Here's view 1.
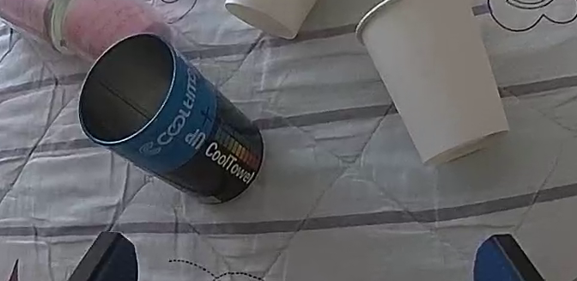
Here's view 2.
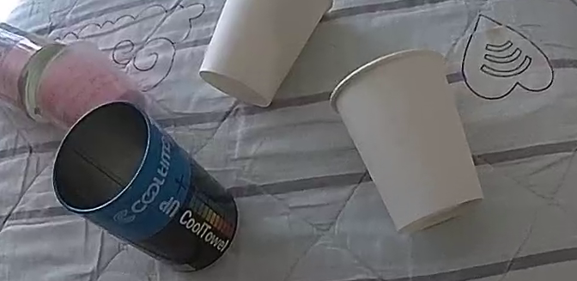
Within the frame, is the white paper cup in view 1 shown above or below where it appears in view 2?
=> above
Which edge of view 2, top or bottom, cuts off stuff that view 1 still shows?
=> bottom
